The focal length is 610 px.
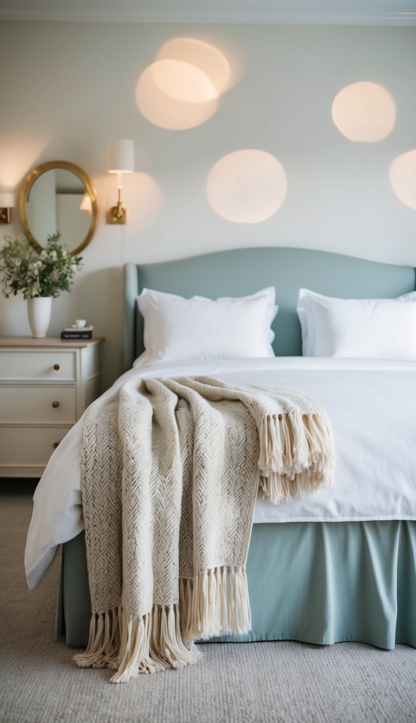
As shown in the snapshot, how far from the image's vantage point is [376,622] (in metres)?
1.77

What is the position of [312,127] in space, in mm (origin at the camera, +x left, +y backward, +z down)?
(-637, -3721, -1418)

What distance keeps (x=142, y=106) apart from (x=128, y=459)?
2.73 m

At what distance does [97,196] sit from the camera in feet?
12.2

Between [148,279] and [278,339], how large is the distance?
2.83 feet

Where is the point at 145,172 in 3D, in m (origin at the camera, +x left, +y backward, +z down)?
(0.38, -3.71, -1.14)

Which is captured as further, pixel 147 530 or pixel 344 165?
pixel 344 165

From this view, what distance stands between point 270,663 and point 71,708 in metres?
0.54

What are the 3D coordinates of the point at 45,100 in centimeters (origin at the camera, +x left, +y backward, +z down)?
(98, -367, -156)

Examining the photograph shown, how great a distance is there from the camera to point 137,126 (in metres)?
3.69

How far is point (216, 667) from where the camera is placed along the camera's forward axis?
1.68 meters

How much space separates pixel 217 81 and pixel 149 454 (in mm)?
2796

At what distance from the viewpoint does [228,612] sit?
165 centimetres

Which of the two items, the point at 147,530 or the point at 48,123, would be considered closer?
the point at 147,530

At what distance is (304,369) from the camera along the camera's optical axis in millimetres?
2797

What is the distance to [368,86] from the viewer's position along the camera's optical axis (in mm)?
3703

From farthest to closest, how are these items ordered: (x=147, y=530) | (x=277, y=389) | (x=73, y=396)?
(x=73, y=396)
(x=277, y=389)
(x=147, y=530)

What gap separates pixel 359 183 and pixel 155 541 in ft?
9.25

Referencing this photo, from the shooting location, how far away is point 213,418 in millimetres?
1749

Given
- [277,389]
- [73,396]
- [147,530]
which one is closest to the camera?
[147,530]

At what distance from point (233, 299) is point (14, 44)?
201cm

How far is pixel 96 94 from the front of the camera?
145 inches

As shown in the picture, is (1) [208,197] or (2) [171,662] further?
(1) [208,197]
